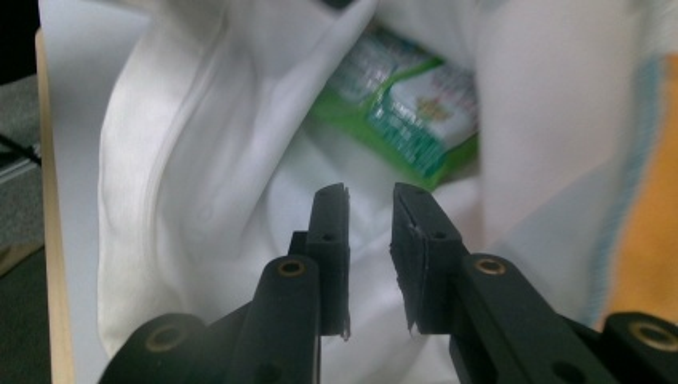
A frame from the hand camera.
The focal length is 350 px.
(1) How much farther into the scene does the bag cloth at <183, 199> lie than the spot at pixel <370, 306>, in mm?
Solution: 36
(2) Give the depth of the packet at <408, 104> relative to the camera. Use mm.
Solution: 183
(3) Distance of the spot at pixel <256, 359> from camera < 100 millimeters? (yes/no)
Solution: yes
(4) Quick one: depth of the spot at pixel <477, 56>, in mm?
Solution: 166
